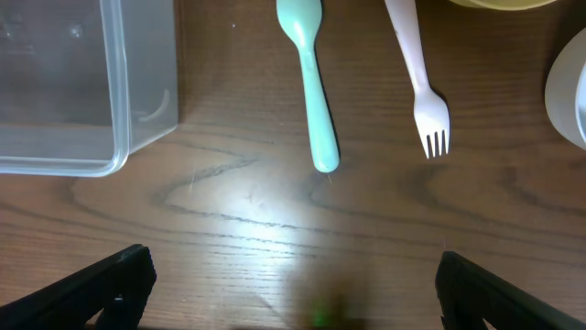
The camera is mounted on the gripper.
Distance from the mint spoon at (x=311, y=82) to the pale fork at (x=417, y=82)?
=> 82 mm
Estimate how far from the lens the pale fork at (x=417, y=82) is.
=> 232 mm
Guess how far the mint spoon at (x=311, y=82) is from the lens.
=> 240 mm
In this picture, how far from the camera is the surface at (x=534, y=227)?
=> 260 mm
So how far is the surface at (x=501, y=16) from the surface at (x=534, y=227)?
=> 181 mm
